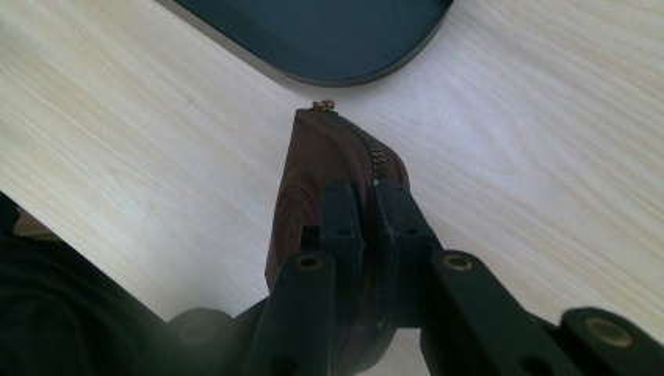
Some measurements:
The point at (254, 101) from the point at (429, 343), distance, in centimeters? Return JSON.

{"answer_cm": 19.8}

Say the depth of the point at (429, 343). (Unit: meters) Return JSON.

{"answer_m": 0.074}

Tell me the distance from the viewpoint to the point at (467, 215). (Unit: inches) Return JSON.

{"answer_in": 8.8}

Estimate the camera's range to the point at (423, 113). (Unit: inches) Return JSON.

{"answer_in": 8.6}

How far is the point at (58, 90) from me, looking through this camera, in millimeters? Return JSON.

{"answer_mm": 251}

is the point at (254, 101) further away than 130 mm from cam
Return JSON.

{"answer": true}

